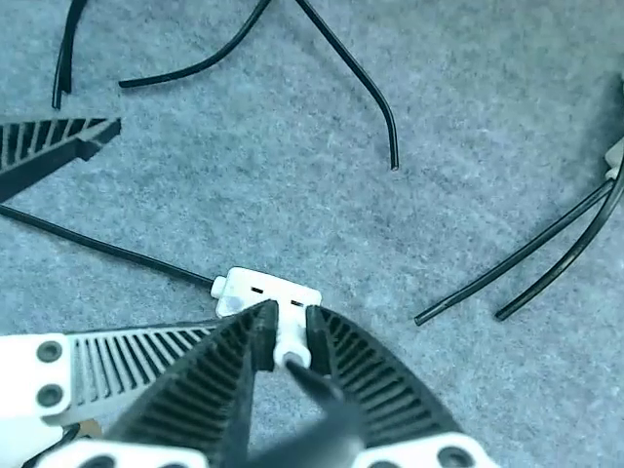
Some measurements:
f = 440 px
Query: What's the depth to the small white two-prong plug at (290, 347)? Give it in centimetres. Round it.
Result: 12
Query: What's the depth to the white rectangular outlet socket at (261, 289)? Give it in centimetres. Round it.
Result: 23
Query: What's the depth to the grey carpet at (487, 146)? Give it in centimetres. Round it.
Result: 25
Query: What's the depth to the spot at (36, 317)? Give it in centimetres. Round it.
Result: 25
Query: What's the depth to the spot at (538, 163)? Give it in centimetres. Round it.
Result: 25
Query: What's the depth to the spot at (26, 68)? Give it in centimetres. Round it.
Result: 28
